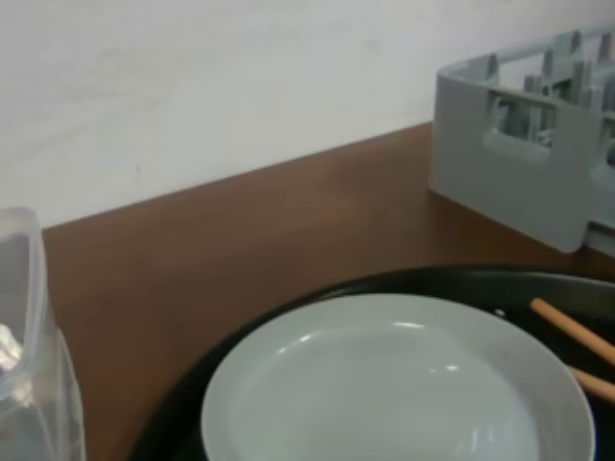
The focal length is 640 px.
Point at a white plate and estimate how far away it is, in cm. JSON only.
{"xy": [393, 406], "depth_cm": 34.6}
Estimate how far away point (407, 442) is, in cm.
32.3
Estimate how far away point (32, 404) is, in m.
0.254
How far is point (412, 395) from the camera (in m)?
0.350
